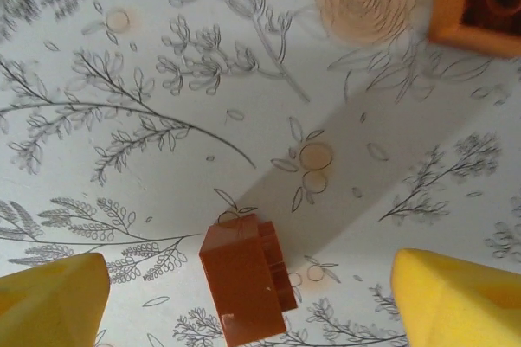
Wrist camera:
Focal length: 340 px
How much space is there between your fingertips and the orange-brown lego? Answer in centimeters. 1.2 centimetres
